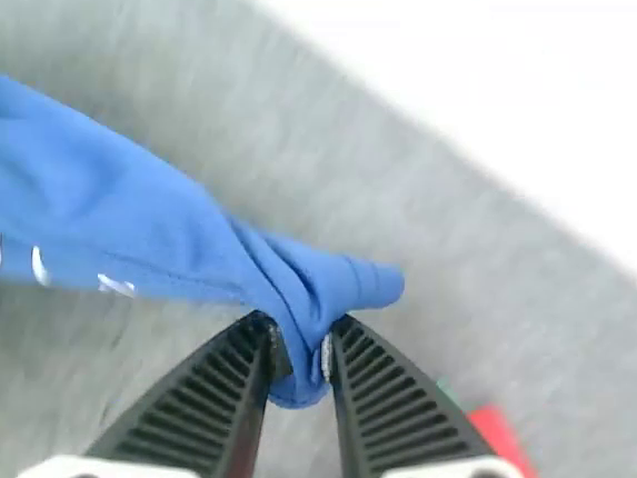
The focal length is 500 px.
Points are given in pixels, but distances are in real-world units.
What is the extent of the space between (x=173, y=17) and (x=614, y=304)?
502 mm

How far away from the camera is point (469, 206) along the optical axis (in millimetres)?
478

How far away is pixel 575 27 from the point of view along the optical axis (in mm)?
374

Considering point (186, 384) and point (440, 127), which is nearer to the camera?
point (186, 384)

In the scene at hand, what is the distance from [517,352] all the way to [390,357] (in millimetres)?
382

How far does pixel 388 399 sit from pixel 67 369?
284 millimetres

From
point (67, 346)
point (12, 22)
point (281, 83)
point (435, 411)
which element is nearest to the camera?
point (435, 411)

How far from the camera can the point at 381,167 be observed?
1.487 ft

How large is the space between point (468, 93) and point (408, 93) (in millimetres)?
56

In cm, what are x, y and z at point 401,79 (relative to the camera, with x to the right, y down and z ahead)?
(7.8, -15.0, 46.7)

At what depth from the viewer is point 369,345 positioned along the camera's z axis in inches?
4.58

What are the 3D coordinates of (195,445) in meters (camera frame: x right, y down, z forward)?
(-0.020, 0.034, 0.084)

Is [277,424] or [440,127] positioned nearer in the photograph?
[277,424]

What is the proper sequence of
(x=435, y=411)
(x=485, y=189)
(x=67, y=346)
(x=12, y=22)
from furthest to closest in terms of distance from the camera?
(x=485, y=189) > (x=12, y=22) > (x=67, y=346) > (x=435, y=411)

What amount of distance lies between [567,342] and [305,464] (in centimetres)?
27.9

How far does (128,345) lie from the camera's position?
33.6 cm

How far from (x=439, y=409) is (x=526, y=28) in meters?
0.39

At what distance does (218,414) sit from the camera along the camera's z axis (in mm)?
92

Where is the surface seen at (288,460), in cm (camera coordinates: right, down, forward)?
(-2.0, 15.3, 34.9)

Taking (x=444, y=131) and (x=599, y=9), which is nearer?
(x=599, y=9)

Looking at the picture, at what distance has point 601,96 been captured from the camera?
408mm

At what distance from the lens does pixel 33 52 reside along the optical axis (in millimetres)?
370

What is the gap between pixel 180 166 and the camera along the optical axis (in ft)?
1.27
